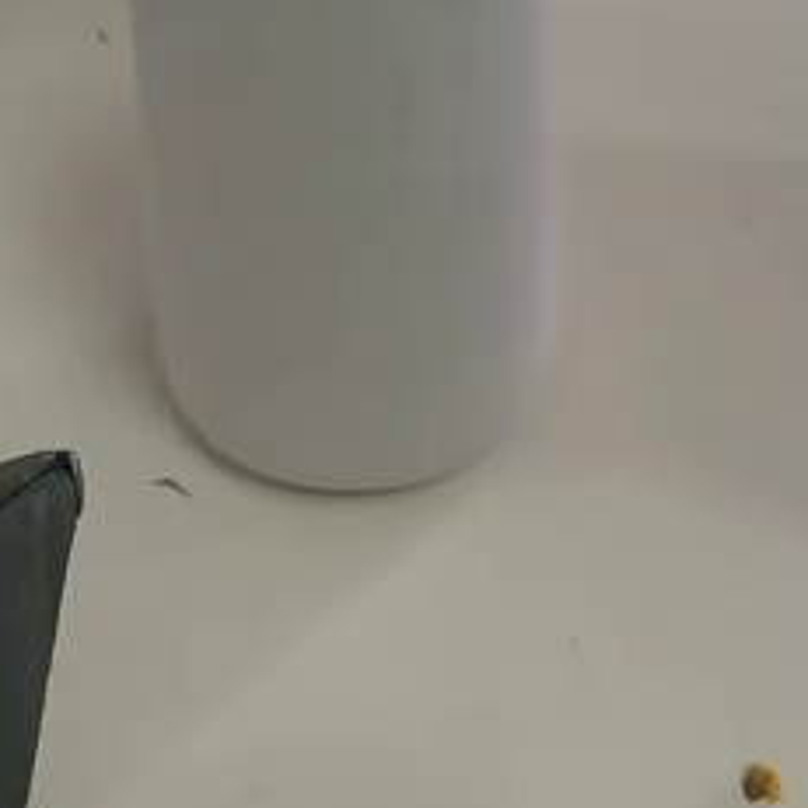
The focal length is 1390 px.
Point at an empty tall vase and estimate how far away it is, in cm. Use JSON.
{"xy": [327, 36], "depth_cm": 20.1}
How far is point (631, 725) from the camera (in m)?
0.240
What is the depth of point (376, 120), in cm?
21.3
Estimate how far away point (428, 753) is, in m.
0.238
